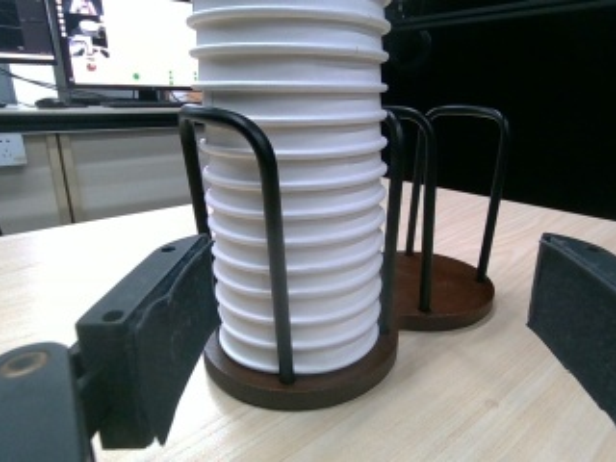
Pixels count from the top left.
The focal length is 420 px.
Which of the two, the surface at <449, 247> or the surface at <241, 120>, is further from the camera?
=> the surface at <449, 247>
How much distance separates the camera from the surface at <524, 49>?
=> 35.8 inches
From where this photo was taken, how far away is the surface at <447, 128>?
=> 41.9 inches
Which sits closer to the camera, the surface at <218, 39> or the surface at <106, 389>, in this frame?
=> the surface at <106, 389>
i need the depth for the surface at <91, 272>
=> 13.4 inches
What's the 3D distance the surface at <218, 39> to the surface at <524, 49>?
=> 38.5 inches
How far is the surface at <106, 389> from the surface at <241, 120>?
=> 4.0 inches
